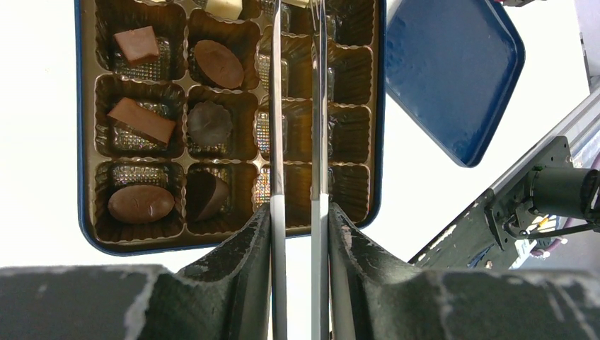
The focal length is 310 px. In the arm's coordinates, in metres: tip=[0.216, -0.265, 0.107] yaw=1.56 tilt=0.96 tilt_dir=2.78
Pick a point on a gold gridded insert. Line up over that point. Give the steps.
Gold gridded insert: at (165, 84)
Spot straight below the gripper: (262, 198)
Offset right in the image ≈ -0.058 m
Offset up in the image ≈ 0.066 m
Image right, in the arm's axes = (cos(yaw), sin(yaw)) = (cos(1.56), sin(1.56)) = (0.011, 1.000)
Image up, in the arm's axes = (-sin(yaw), cos(yaw)) = (-1.000, 0.011)
Move = offset right · image right + offset up · image up = -0.058 · (0.011, 1.000) + 0.066 · (-1.000, 0.011) = (-0.067, -0.057) m
Goal = tip + move = (0.216, -0.265) + (-0.067, -0.057) = (0.149, -0.322) m
Distance to move = √((-0.067)² + (-0.057)²) = 0.088 m
Lined up before moving (within 0.02 m)? 0.088 ≥ 0.02, so no
